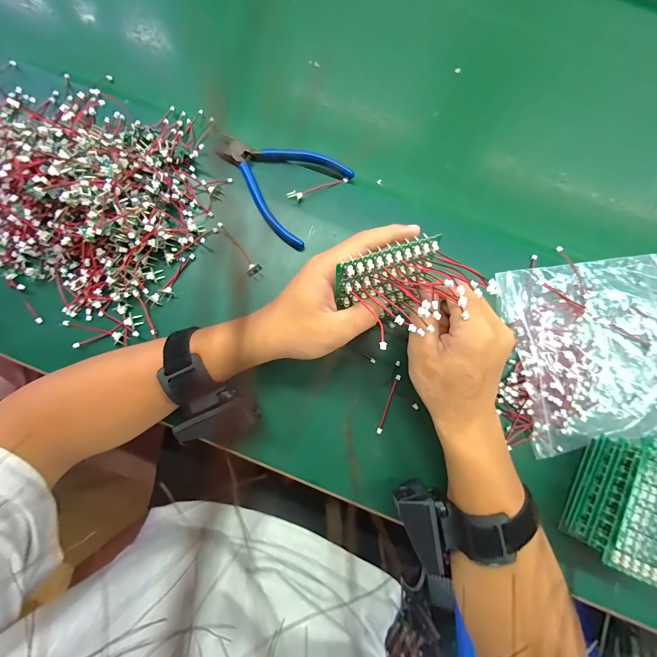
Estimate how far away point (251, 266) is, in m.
0.318
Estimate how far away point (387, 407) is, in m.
0.302
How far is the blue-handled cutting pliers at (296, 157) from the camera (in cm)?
33.6
